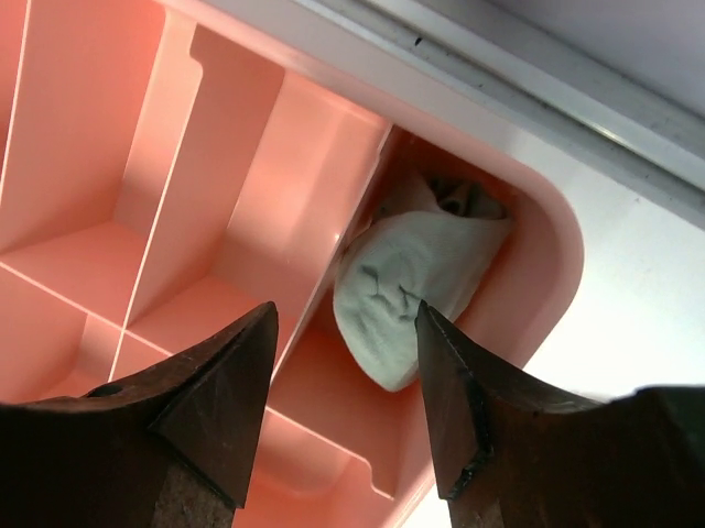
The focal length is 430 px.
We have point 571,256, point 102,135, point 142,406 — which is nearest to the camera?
point 142,406

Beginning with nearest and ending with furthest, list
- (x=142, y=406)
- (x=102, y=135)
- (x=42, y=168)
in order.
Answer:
1. (x=142, y=406)
2. (x=42, y=168)
3. (x=102, y=135)

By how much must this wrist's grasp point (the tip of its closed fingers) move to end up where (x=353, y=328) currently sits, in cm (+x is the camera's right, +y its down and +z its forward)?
(0.2, 0.5, 0.6)

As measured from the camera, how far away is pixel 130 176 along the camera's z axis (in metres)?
0.21

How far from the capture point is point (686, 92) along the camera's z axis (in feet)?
0.63

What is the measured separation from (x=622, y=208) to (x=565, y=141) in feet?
0.12

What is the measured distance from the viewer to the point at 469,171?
17.6 cm

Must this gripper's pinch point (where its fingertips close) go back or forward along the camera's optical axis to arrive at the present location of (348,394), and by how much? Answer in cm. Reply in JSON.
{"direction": "forward", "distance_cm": 3.7}

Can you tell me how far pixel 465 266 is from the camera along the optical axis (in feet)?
0.47

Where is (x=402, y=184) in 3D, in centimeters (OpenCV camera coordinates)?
(1.5, -2.9, 16.0)

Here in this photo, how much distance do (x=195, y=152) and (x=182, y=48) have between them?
0.07 metres

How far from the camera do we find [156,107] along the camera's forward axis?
0.20 m

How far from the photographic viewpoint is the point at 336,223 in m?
0.20

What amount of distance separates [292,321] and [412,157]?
99 millimetres

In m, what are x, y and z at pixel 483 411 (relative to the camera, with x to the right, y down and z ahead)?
(0.020, 0.024, 0.070)

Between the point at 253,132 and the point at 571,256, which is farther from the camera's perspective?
the point at 253,132

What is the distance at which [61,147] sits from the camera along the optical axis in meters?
0.17

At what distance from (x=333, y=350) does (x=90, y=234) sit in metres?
0.13

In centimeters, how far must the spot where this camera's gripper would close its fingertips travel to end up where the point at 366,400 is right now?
5.7

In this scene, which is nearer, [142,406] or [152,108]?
[142,406]

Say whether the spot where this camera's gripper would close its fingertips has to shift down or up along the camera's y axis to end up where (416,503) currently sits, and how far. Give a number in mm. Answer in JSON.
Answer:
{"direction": "down", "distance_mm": 64}

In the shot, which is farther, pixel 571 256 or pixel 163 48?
pixel 163 48

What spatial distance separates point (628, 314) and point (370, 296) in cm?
12.7

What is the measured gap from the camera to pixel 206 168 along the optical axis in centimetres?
16.6

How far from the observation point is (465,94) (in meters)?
0.18

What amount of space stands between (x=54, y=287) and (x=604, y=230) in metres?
0.22

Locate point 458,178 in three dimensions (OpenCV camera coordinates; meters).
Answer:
(0.038, -0.033, 0.170)
